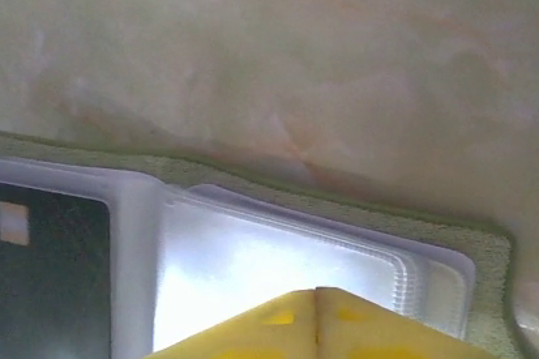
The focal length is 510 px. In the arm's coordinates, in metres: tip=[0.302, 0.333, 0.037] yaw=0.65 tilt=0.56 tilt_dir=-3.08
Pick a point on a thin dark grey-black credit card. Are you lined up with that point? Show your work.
Thin dark grey-black credit card: pixel (22, 277)
Where the gripper would land: (349, 279)
Gap right in the picture ≈ -0.089 m
Gap up in the picture ≈ -0.010 m
Picture right, in the arm's axes = (cos(yaw), sin(yaw)) = (cos(0.65), sin(0.65)) = (0.796, 0.605)
Picture up, in the arm's axes = (-sin(yaw), cos(yaw)) = (-0.605, 0.796)
Move = gap right · picture right + gap up · picture up = -0.089 · (0.796, 0.605) + (-0.010) · (-0.605, 0.796) = (-0.065, -0.062) m
Goal = tip + move = (0.302, 0.333) + (-0.065, -0.062) = (0.237, 0.271) m
Length of the move = √((-0.065)² + (-0.062)²) = 0.090 m
Lined up (within 0.02 m)? 0.090 ≥ 0.02, so no
